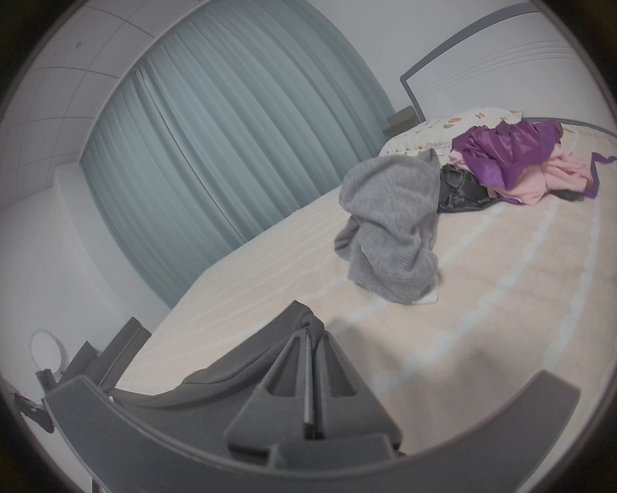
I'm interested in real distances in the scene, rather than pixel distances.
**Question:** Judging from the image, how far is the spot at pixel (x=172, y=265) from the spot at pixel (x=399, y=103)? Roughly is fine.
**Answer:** ~267 cm

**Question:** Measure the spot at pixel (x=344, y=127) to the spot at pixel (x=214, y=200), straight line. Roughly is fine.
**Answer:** ~123 cm

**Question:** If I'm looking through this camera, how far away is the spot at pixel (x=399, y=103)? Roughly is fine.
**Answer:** ~92 cm

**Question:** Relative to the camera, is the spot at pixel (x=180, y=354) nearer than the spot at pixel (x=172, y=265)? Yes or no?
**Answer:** yes

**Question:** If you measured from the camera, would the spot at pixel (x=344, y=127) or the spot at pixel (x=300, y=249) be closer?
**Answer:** the spot at pixel (x=300, y=249)

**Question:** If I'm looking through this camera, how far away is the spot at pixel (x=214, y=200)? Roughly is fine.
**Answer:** ~129 cm

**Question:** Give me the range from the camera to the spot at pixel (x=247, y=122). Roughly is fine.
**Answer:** ~106 cm

